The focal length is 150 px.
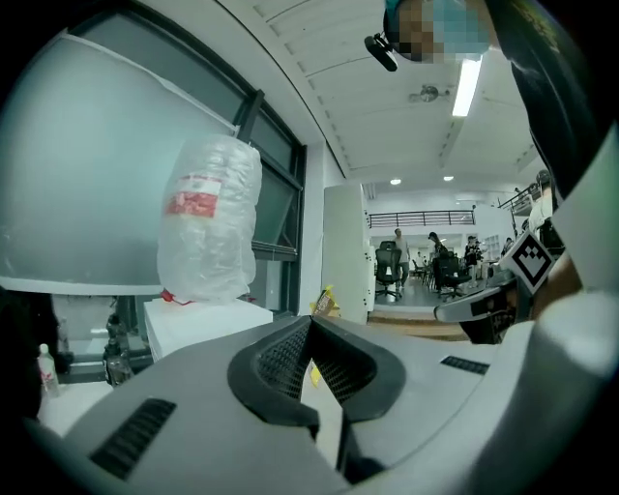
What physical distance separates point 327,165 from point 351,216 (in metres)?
0.90

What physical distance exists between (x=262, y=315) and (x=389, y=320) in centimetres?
237.6

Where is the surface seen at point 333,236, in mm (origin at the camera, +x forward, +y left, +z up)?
(1548, -257, 105)

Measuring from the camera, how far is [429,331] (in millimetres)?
1549

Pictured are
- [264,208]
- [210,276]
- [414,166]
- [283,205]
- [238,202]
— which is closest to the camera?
[210,276]

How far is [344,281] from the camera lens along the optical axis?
1.42 m

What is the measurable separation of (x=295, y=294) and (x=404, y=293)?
317.2cm

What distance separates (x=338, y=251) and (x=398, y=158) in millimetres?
2482

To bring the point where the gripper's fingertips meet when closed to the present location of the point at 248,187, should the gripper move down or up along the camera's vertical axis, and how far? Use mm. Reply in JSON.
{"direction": "up", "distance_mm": 218}

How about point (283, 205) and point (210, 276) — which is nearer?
point (210, 276)

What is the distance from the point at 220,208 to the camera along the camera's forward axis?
0.31m

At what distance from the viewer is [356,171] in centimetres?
290.9

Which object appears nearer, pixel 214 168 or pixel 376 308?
pixel 214 168

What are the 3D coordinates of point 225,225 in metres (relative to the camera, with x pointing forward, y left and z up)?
(0.311, 0.194, 0.048)

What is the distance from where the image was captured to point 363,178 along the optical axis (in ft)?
9.32

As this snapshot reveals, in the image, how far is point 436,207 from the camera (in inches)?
211.05

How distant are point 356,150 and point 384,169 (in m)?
0.80

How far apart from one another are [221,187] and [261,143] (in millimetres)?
1437

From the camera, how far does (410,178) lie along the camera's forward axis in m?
2.50

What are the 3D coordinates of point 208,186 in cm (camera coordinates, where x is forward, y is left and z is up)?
(29.3, 24.0, 14.3)

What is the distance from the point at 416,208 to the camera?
573.1cm

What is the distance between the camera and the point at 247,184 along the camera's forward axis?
36.9 centimetres

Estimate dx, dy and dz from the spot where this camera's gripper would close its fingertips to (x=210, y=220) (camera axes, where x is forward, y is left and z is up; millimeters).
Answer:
(178, 229, 110)

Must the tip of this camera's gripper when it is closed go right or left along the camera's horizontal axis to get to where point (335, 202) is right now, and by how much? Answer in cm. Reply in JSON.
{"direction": "right", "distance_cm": 28.3}

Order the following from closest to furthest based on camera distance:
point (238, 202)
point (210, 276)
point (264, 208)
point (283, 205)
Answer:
1. point (210, 276)
2. point (238, 202)
3. point (264, 208)
4. point (283, 205)

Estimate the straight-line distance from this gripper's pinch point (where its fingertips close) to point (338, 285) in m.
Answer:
1.41

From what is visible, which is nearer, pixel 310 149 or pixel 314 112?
pixel 314 112
